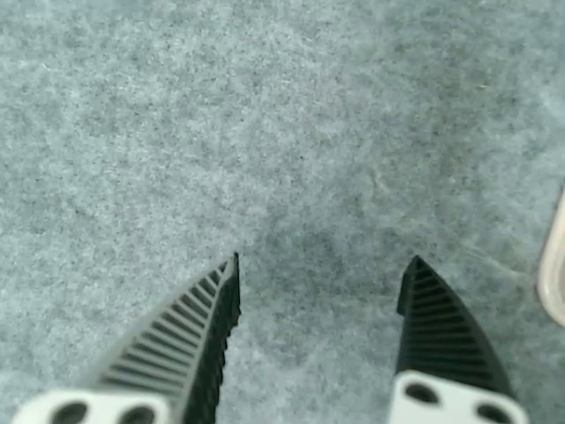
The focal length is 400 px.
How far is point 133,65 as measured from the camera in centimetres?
14.8

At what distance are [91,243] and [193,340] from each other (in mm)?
77

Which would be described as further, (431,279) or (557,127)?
(557,127)

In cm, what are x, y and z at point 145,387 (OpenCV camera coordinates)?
(-2.7, 3.4, 7.9)

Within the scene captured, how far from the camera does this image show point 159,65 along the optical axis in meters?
0.148

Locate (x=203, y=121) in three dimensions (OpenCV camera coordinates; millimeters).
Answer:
(-29, -35, 147)

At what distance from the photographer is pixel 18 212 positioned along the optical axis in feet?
0.485

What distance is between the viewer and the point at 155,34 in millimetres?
148

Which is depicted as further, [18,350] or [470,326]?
[18,350]

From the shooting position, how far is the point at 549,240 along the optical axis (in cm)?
14.6

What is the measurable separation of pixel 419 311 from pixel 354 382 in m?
0.060

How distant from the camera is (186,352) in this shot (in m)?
0.088

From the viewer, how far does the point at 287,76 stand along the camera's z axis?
14.7 centimetres

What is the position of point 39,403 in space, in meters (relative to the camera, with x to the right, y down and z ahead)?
(-0.043, 0.034, 0.071)

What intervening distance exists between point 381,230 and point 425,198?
0.065ft

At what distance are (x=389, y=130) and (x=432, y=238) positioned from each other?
4.3 cm

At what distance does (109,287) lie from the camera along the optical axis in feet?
0.485

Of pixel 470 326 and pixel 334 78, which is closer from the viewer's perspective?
pixel 470 326

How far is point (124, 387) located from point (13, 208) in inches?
4.07

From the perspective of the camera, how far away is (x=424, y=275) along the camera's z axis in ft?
0.369

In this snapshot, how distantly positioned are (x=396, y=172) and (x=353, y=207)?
0.020 m
